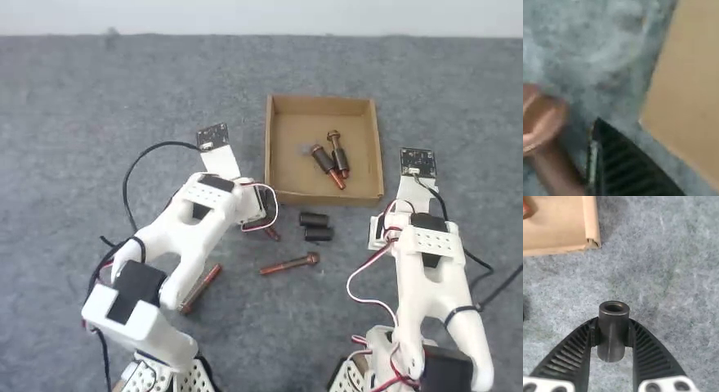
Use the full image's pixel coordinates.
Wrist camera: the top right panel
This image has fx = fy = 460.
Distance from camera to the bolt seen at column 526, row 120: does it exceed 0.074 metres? yes
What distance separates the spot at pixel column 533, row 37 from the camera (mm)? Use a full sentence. The camera is separated from the spot at pixel column 533, row 37 by 118 millimetres.
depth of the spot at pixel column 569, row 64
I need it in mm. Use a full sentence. The spot at pixel column 569, row 64 appears at a camera distance of 123 millimetres.
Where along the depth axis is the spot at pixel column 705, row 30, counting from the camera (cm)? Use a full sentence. Seen from the camera, the spot at pixel column 705, row 30 lies at a depth of 11.1 centimetres.
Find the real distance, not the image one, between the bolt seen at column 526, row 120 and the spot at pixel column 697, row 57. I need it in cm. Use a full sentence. A string stretched from the bolt seen at column 526, row 120 to the spot at pixel column 697, row 57 would measure 4.3 centimetres.
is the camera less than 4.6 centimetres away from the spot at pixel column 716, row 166 no
